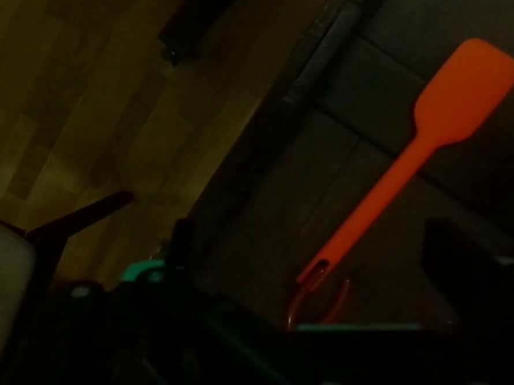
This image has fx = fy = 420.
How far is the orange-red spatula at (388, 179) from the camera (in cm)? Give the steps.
True size: about 26.5 cm
Edge pixels: (300, 283), (499, 50)
Size in the image = sqrt((499 - 300)^2 + (283 - 50)^2) = 306 px
Depth = focal length * true size / size in the image = 420 * 26.5 / 306 = 36.4 cm
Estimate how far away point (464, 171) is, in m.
0.378
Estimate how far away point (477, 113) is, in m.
0.365
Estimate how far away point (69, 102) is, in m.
1.169
